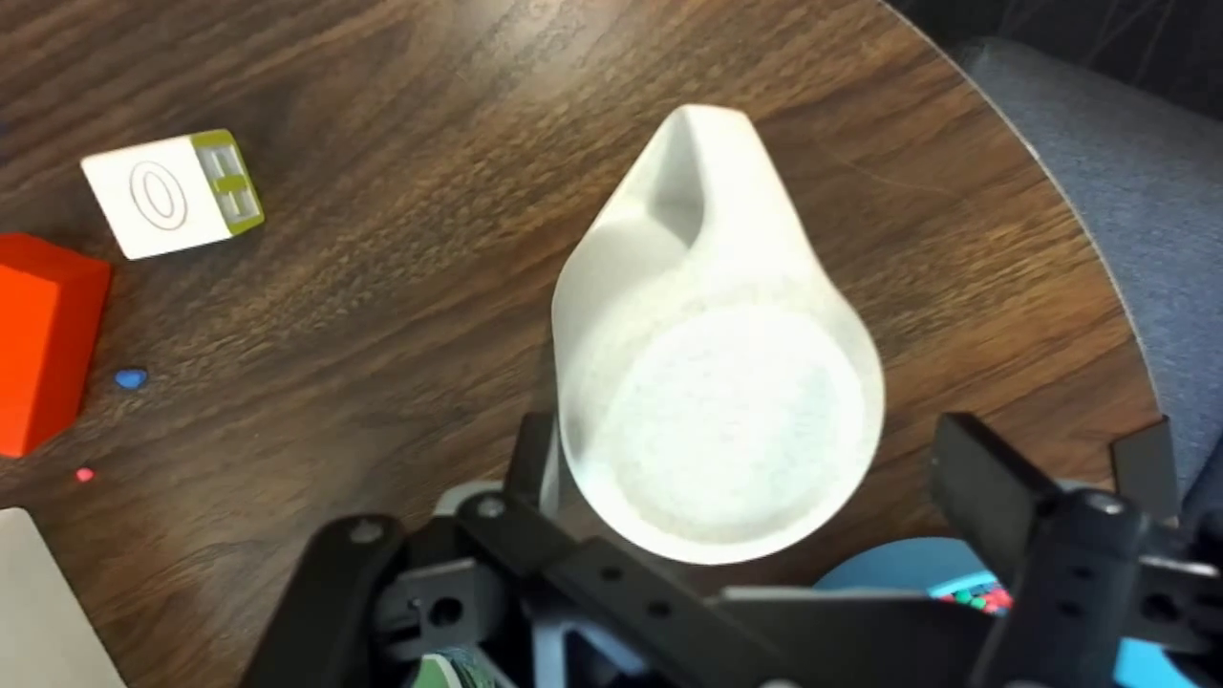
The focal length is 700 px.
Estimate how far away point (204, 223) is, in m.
0.207
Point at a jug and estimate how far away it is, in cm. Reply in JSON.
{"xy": [723, 307], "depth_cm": 13.9}
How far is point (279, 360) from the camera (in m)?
0.255
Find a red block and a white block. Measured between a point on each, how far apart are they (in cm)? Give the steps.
Red block: pixel (53, 280), depth: about 21.1 cm
White block: pixel (172, 184), depth: about 20.3 cm
Offset across the image: about 4.9 cm
Depth offset = 21.1 - 20.3 = 0.8 cm
Straight-line distance = sqrt(offset across the image^2 + depth offset^2) = sqrt(4.9^2 + 0.8^2) = 5.0 cm
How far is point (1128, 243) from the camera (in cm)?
103.5
